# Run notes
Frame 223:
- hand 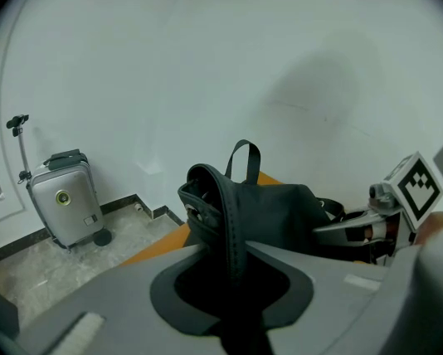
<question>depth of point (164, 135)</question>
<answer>30.6 inches</answer>
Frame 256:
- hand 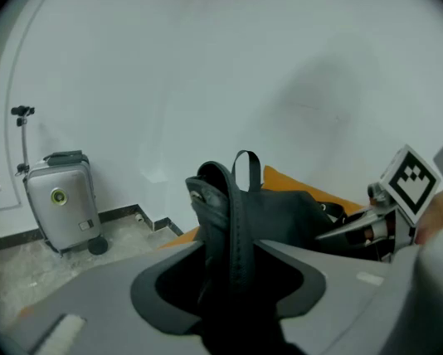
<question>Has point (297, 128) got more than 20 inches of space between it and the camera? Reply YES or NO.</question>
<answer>NO</answer>
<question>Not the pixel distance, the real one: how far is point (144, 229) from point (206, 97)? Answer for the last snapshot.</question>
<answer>41.3 inches</answer>
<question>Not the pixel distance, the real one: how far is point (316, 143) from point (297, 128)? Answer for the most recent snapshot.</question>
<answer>3.4 inches</answer>
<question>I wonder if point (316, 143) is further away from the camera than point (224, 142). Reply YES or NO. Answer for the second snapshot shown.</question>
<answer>NO</answer>
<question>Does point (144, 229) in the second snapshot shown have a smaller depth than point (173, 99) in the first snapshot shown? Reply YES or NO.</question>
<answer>NO</answer>
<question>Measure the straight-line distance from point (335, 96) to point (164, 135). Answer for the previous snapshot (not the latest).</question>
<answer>35.4 inches</answer>
